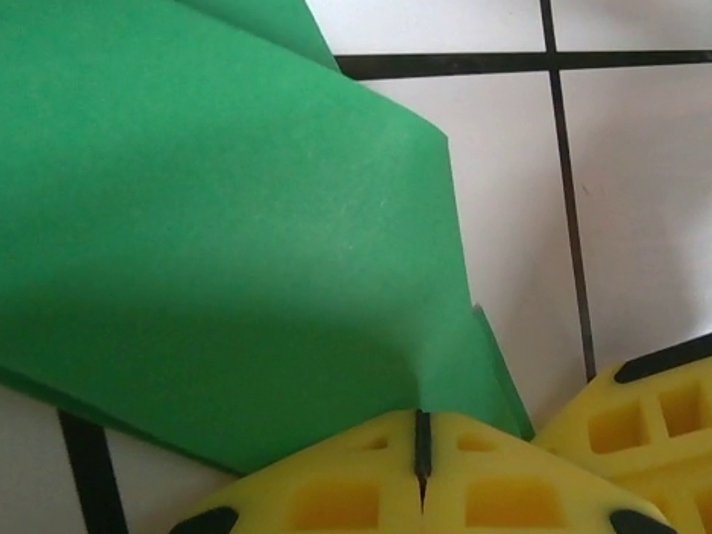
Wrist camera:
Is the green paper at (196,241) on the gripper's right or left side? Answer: From what I can see, left.
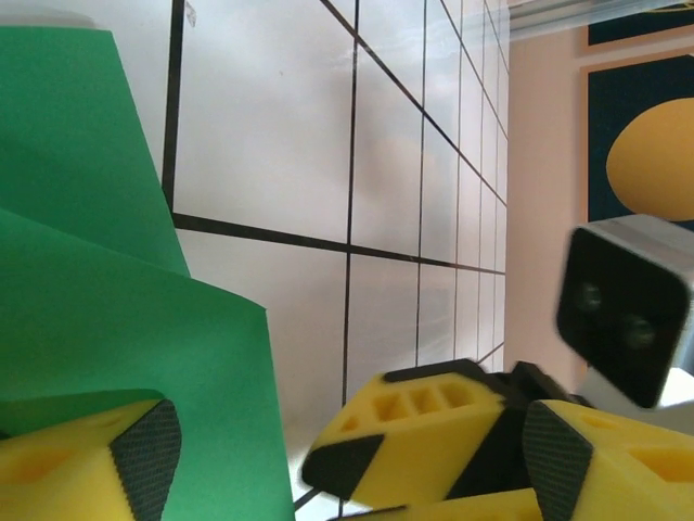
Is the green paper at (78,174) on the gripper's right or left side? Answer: From what I can see, left.
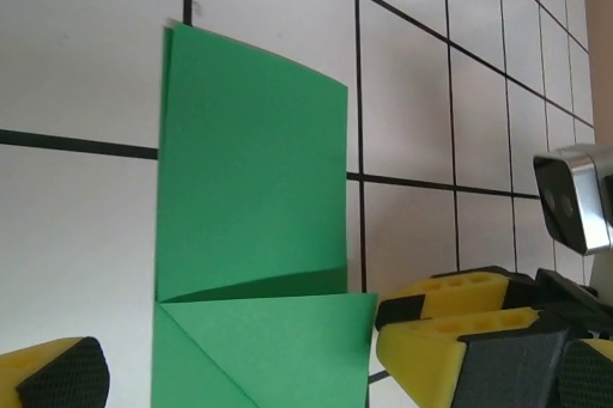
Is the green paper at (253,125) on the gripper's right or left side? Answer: From what I can see, left.
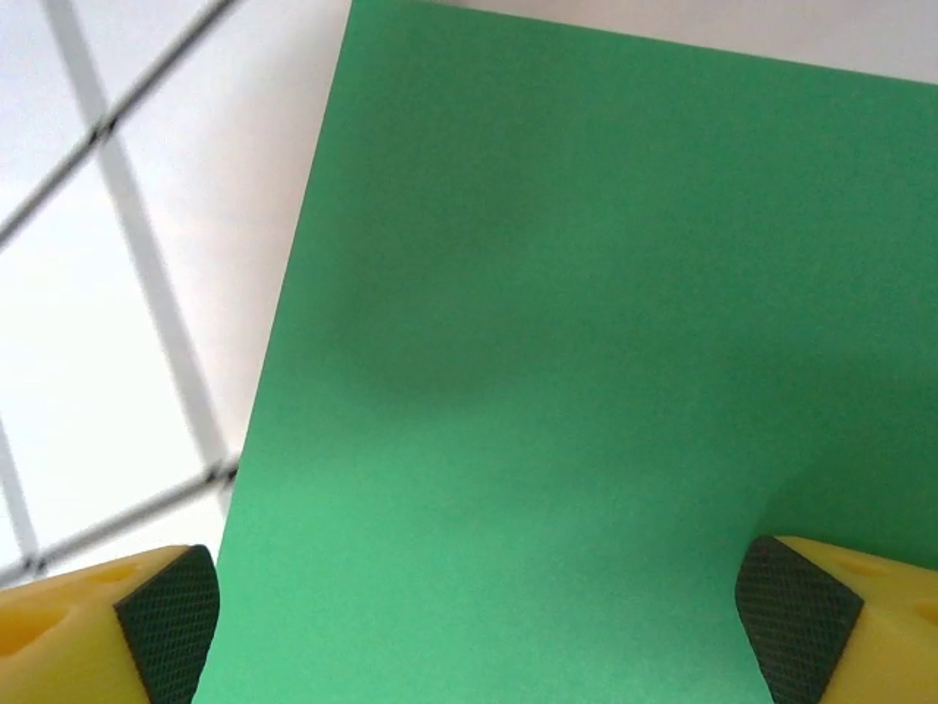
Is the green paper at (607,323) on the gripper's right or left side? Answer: From what I can see, right.
